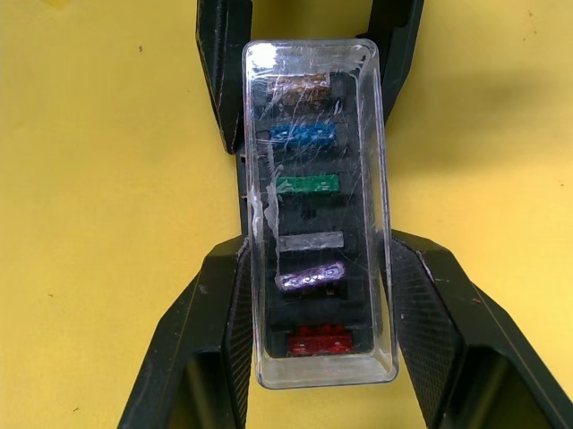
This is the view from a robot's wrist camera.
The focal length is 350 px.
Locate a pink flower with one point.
not in frame
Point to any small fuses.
(309, 187)
